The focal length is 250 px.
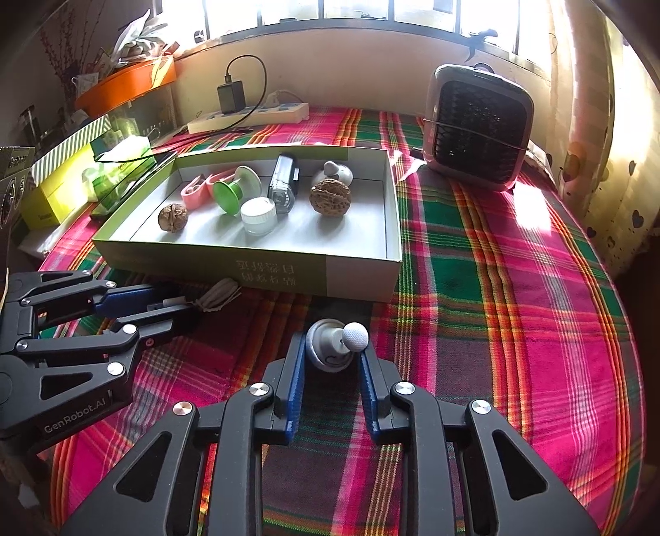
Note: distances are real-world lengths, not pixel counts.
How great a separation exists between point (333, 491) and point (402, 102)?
1.947ft

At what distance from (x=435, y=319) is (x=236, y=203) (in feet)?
0.552

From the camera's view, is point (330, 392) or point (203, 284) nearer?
point (330, 392)

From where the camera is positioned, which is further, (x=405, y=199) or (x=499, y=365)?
(x=405, y=199)

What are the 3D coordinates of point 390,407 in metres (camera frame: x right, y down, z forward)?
(0.020, 0.043, 0.073)

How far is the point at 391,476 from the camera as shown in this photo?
87 mm

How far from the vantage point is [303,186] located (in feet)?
0.752

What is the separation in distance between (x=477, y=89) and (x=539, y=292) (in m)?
0.194

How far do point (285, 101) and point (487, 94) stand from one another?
418 mm

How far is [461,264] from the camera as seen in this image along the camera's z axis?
166mm

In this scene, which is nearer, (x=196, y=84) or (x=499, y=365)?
(x=499, y=365)

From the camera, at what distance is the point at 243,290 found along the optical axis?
0.156 meters

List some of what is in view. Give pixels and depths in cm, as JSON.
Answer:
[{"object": "grey fan heater", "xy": [478, 128], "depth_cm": 18.8}, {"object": "charger", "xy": [232, 97], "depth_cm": 37.7}, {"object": "shallow green cardboard box", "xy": [363, 271], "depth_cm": 12.7}, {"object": "white ball", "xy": [355, 337], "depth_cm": 10.1}]

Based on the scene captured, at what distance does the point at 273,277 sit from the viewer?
14.2 centimetres

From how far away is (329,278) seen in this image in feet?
0.444

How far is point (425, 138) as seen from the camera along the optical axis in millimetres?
240

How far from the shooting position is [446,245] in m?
0.180

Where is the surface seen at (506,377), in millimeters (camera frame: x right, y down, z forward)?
(103, 58, 111)
